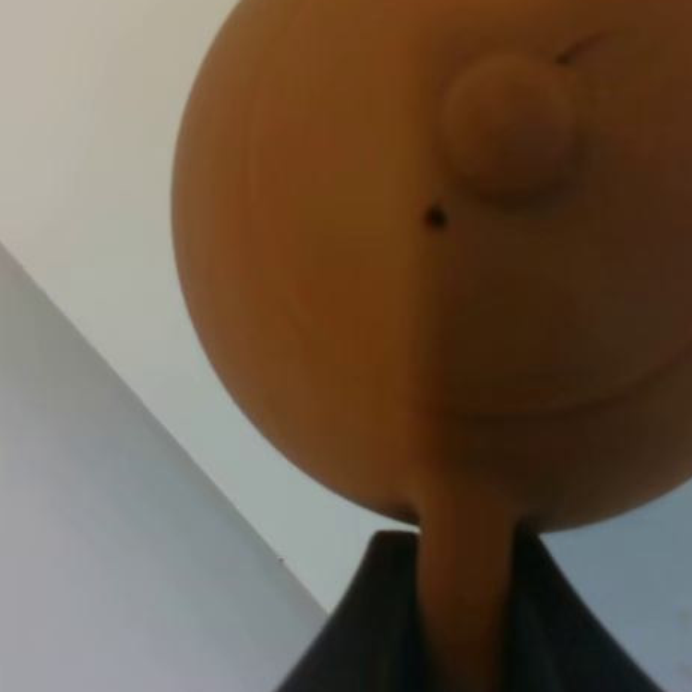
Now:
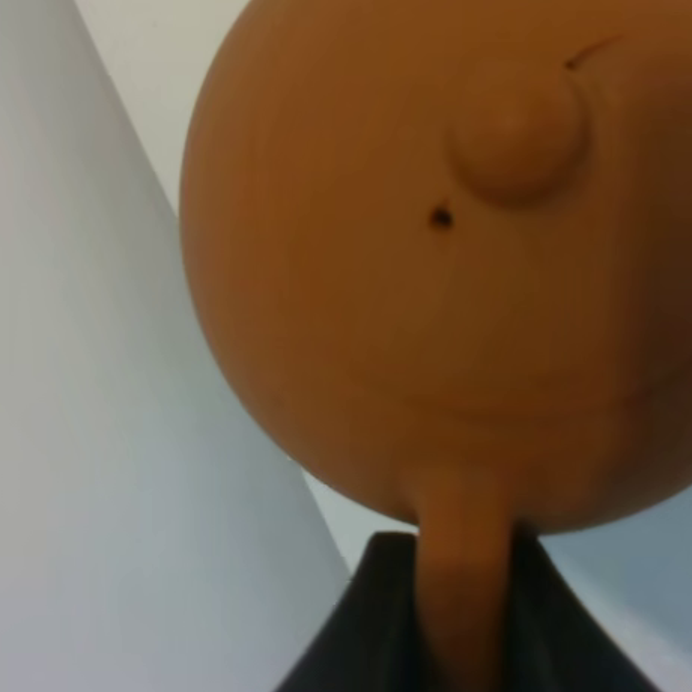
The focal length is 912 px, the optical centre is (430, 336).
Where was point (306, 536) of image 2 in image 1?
[47, 334]
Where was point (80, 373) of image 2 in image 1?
out of view
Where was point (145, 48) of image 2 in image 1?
out of view
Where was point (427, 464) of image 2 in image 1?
moved
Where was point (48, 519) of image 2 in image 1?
out of view
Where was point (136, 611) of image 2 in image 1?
out of view
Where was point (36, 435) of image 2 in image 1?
out of view
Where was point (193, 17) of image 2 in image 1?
out of view
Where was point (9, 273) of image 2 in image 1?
out of view
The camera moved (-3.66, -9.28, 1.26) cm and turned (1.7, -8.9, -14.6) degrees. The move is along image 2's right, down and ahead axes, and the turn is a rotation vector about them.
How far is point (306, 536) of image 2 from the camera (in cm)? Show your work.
In image 1: (47, 334)
Lens distortion: small
With the camera's turn undone = (47, 334) rotated by (-1.7, 8.9, 14.6) degrees = (212, 286)
Shift in y = 286 - 536 = -250 px
Pixels from centre = 286 - 336 = -50 px
Depth = (focal length * move down - pixels from centre * move ahead) / shift = (912 * (-9.28) - (-50) * 1.26) / (-250) = (-8463.36 - (-63)) / (-250) = -8400.36 / (-250) = 33.6 cm
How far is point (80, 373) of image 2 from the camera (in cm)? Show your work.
In image 1: out of view, so can't triangulate
Depth by eye ≈ 35.8 cm
